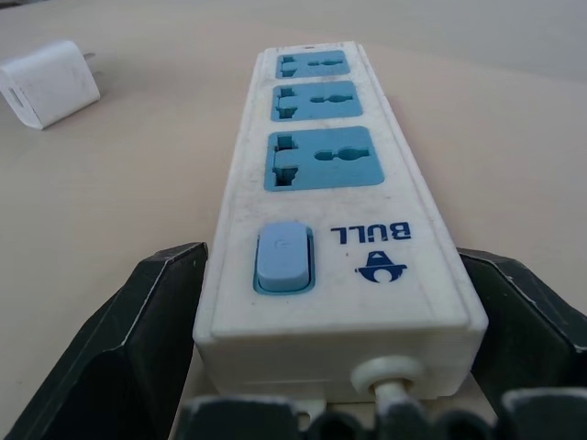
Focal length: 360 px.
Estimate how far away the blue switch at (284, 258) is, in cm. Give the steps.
Real span ~ 1.1 cm
Edges: (257, 258), (310, 258)
Span in pixels = 310 - 257 = 53 px
Depth = focal length * real span / span in pixels = 360 * 1.1 / 53 = 7.5 cm
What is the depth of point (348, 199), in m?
0.090
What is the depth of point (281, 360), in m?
0.069
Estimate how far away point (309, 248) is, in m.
0.078
